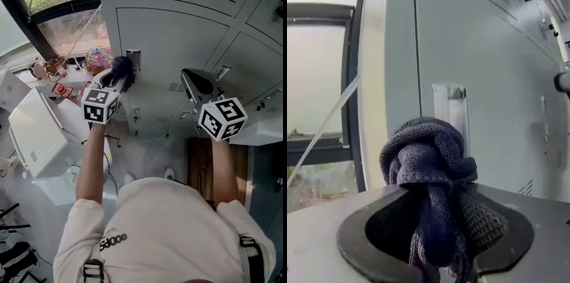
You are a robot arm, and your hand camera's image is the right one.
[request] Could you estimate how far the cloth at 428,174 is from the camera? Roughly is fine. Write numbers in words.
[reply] nine centimetres
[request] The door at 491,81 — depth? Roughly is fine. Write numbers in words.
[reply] sixteen centimetres
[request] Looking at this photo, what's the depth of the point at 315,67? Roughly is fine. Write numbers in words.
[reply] sixty-six centimetres
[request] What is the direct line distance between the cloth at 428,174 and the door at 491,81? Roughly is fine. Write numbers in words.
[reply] fifteen centimetres
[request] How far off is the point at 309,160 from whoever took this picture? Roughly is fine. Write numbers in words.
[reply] sixty-two centimetres
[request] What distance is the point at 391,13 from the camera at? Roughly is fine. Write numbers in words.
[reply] nine centimetres
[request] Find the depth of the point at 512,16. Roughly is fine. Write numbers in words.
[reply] twenty centimetres
